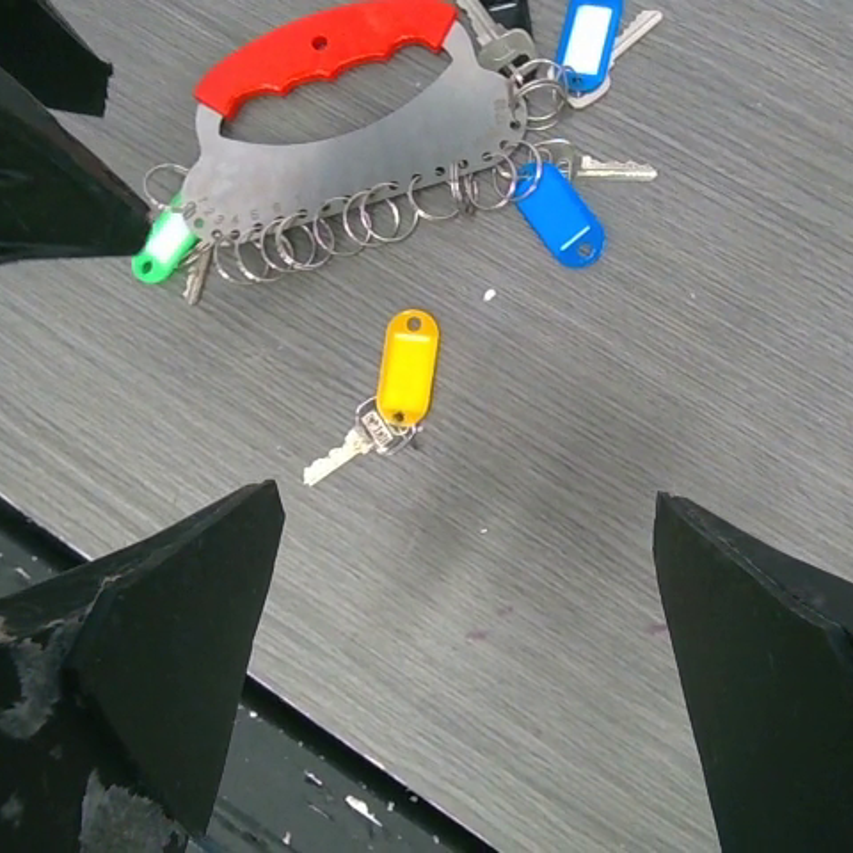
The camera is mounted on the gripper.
Would a robot that believes the blue-tagged key at <589, 34> is further left than the green-tagged key at <171, 240> in this view be mistaken?
a: no
b: yes
=> b
Scanning the image left to right, which of the green-tagged key at <171, 240> or the blue-tagged key at <589, 34> would the arm reach last?
a: the blue-tagged key
b: the green-tagged key
=> a
If you read the image row by row starting at the top edge, which of the blue-tagged key at <589, 34> or the green-tagged key at <171, 240> comes up first?
a: the blue-tagged key
b: the green-tagged key
=> a
